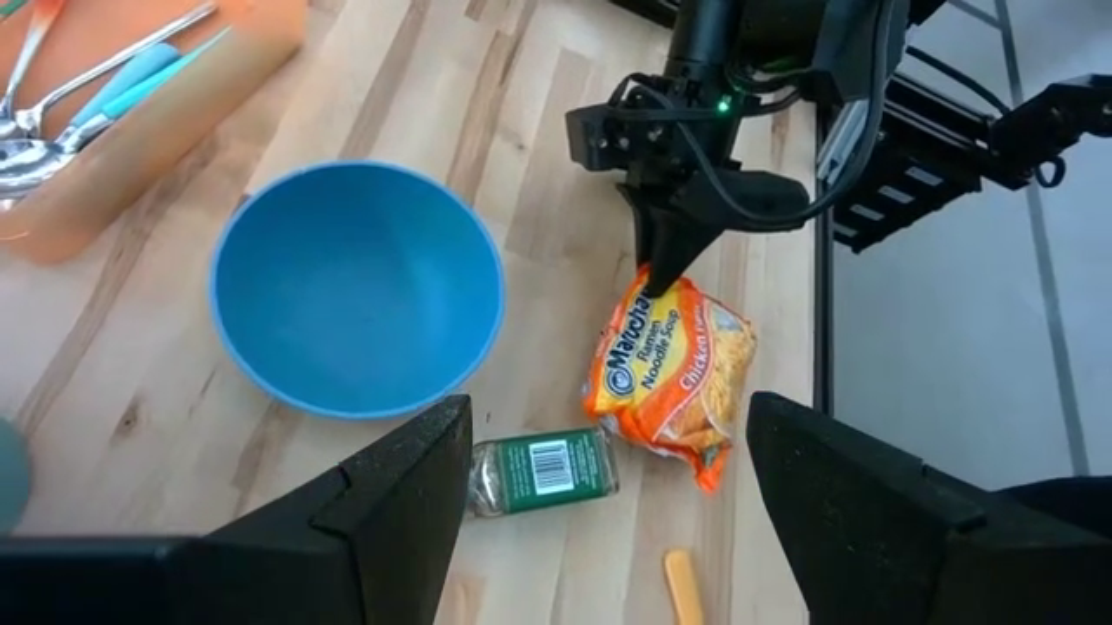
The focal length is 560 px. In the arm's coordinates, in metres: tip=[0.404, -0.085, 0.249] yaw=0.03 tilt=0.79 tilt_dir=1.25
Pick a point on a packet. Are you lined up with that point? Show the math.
Packet: at (678, 346)
Where the gripper would land if lowered straight down: (440, 500)
Gap right in the image: about 0.148 m
Gap up in the image: about 0.102 m
Image right, in the arm's axes = (cos(yaw), sin(yaw)) = (cos(0.03), sin(0.03)) = (1.000, 0.030)
Image up, in the arm's axes = (-sin(yaw), cos(yaw)) = (-0.030, 1.000)
Move = gap right * image right + gap up * image up = 0.148 * (1.000, 0.030) + 0.102 * (-0.030, 1.000) = (0.145, 0.106) m
Goal = tip + move = (0.404, -0.085) + (0.145, 0.106) = (0.549, 0.021) m
Length of the move = sqrt(0.145^2 + 0.106^2) = 0.180 m
Lined up (within 0.02 m)? 0.180 >= 0.02, so no
